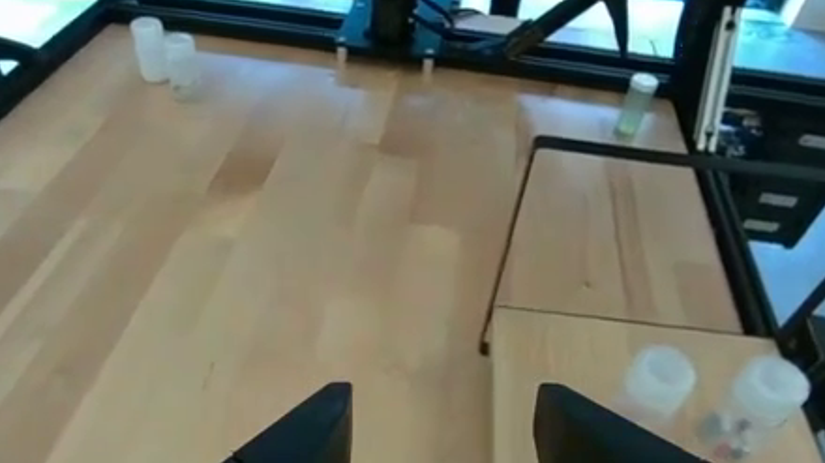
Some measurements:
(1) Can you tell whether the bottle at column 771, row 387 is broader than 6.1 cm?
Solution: no
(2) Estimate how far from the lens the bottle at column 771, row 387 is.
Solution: The camera is 31.9 cm from the bottle at column 771, row 387.
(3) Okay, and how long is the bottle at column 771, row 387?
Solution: Looks like 6.9 cm.
